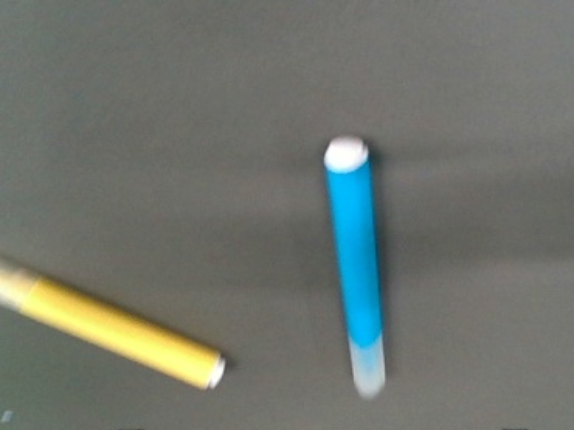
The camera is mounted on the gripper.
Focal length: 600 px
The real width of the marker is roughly 0.6 inches.
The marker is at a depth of 9.5 inches.
